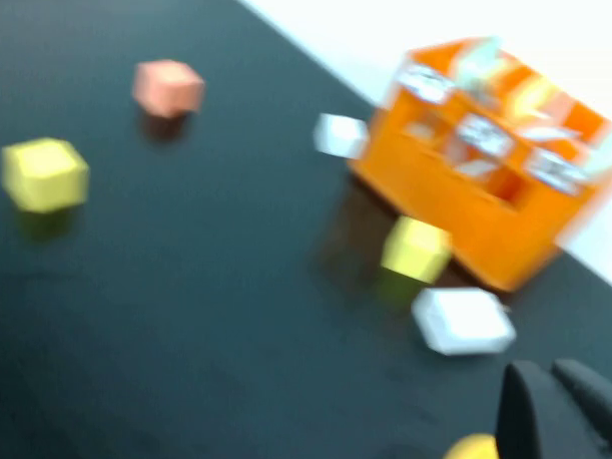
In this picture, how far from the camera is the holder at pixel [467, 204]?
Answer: about 21.9 inches
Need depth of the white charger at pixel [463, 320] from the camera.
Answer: about 19.0 inches
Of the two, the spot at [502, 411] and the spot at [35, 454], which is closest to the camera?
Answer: the spot at [502, 411]
